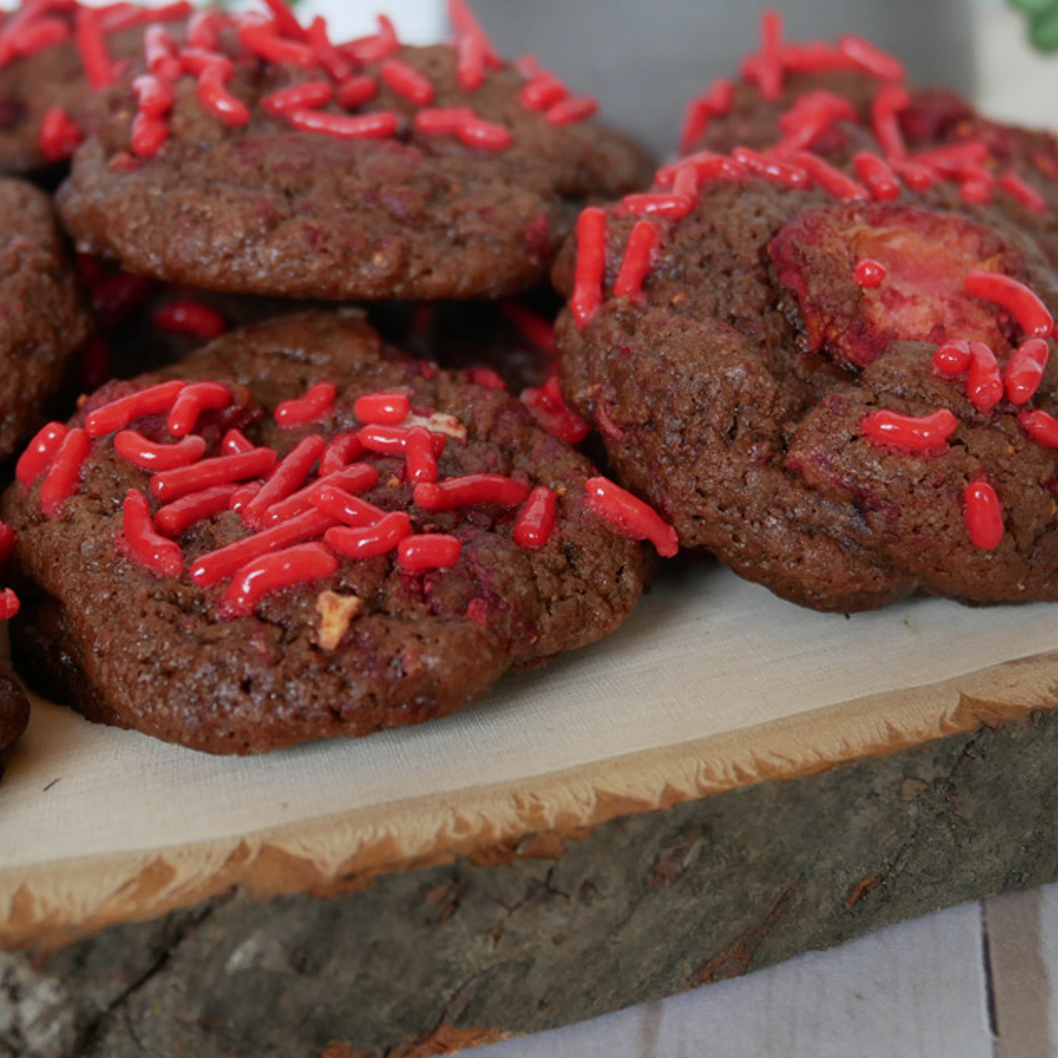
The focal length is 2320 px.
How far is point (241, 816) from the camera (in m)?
0.200
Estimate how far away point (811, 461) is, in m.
0.222
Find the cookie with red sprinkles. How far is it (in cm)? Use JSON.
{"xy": [305, 541], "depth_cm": 21.6}
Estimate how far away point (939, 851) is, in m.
0.219
